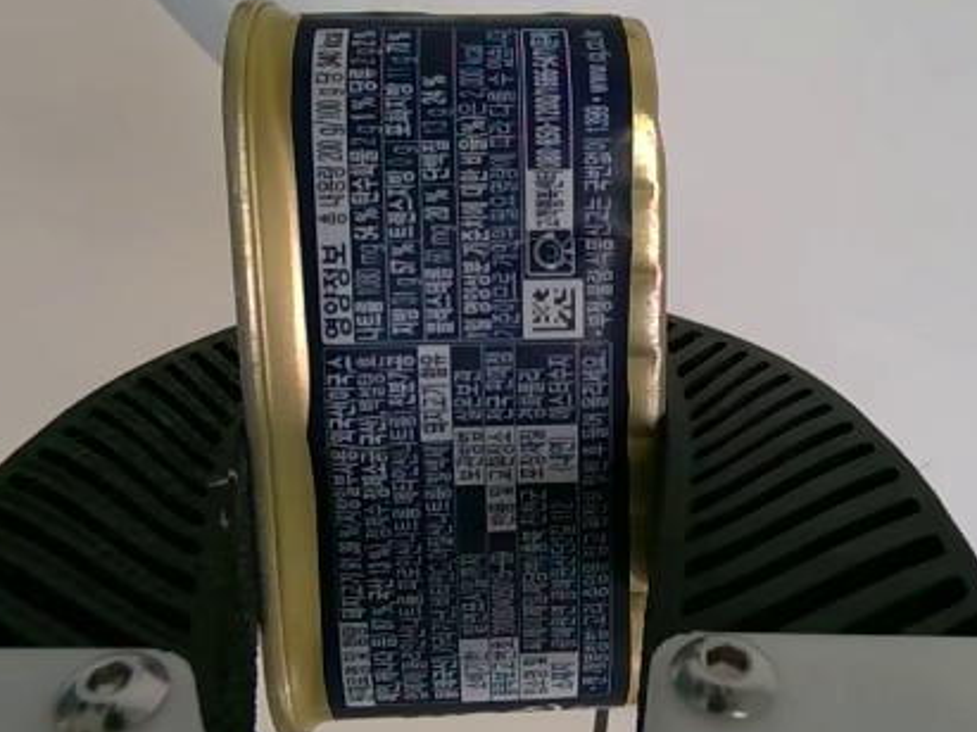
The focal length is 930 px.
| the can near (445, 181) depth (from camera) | 10.2 cm |
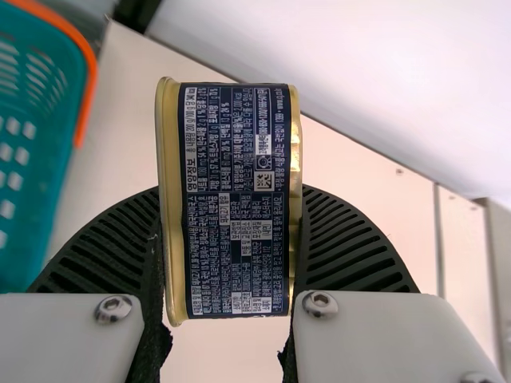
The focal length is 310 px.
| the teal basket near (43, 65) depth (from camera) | 31.3 cm |
